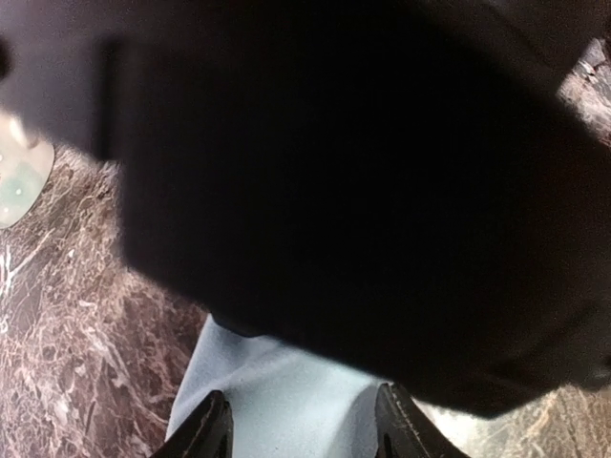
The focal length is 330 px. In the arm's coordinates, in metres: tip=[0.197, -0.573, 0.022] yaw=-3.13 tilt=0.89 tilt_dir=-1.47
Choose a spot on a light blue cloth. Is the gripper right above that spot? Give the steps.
Light blue cloth: pixel (300, 405)
Where the gripper would land: (307, 402)
Gap right in the picture ~ -0.002 m
Gap up in the picture ~ 0.000 m
Picture right, in the arm's axes = (cos(yaw), sin(yaw)) = (cos(-3.13), sin(-3.13)) = (-1.000, -0.012)
Picture up, in the arm's axes = (-sin(yaw), cos(yaw)) = (0.012, -1.000)
Move = gap right * picture right + gap up * picture up = -0.002 * (-1.000, -0.012) + 0.000 * (0.012, -1.000) = (0.002, 0.000) m
Target = tip + move = (0.197, -0.573) + (0.002, 0.000) = (0.199, -0.573) m
Length of the move = sqrt(0.002**2 + 0.000**2) = 0.002 m
Lined up (within 0.02 m)? 0.002 < 0.02, so yes
